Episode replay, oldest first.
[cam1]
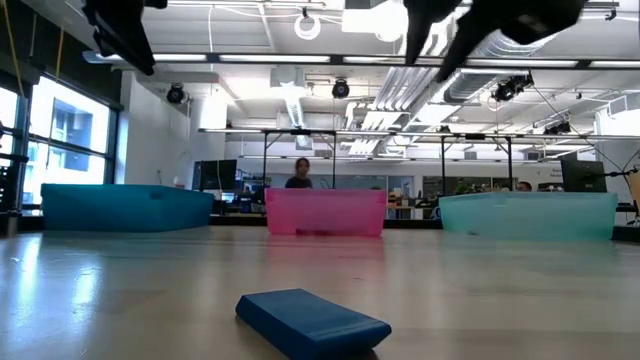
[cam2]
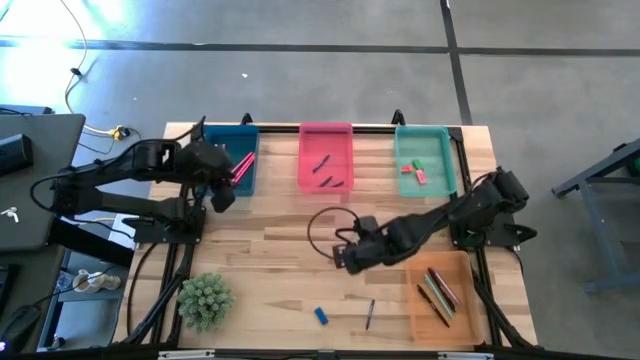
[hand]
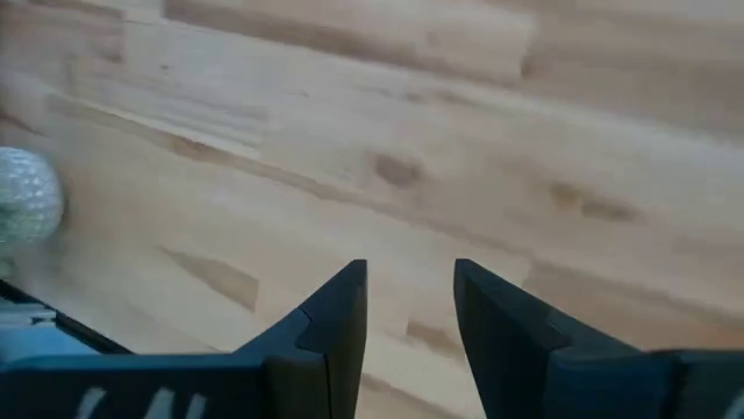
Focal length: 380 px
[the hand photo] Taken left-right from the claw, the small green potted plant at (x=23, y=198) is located 323 mm to the left.
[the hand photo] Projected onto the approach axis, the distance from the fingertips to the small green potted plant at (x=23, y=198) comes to 214 mm.
